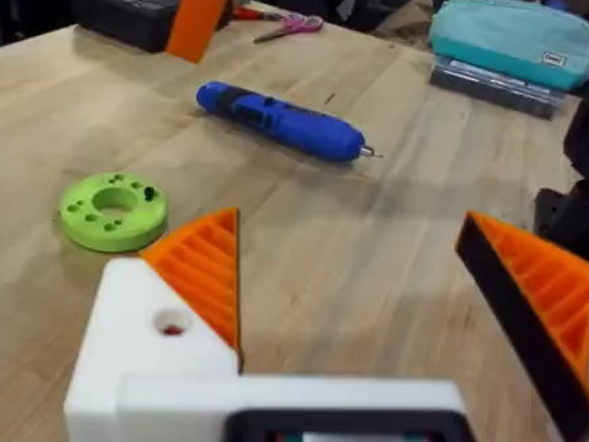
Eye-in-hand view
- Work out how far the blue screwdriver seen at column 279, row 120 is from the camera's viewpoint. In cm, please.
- I'd estimate 54.0 cm.
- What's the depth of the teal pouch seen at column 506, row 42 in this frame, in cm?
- Maybe 74.0 cm.
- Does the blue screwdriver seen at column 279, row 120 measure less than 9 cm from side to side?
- yes
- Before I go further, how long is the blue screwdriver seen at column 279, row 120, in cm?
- I make the blue screwdriver seen at column 279, row 120 about 21.8 cm.
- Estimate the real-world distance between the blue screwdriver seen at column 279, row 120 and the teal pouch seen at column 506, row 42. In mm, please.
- That's roughly 443 mm.
